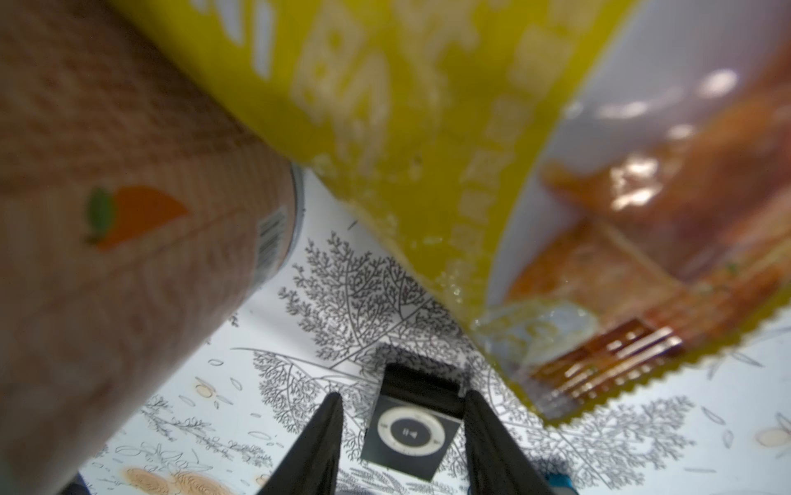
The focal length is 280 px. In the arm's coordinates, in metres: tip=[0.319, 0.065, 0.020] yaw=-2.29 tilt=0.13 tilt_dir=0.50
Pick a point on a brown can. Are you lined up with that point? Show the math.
Brown can: at (106, 258)
Where the gripper would land: (400, 403)
Offset right in the picture ≈ -0.030 m
Offset up in the picture ≈ 0.071 m
Picture right, in the arm's axes = (cos(yaw), sin(yaw)) = (cos(-2.29), sin(-2.29)) = (-0.659, -0.752)
Picture up, in the arm's axes = (-sin(yaw), cos(yaw)) = (0.752, -0.659)
Move = offset right × picture right + offset up × picture up = -0.030 × (-0.659, -0.752) + 0.071 × (0.752, -0.659) = (0.073, -0.024) m
New position = tip + move = (0.319, 0.065) + (0.073, -0.024) = (0.392, 0.041) m
Distance to move = √(0.073² + (-0.024)²) = 0.077 m
Lined up (within 0.02 m)? 0.077 ≥ 0.02, so no
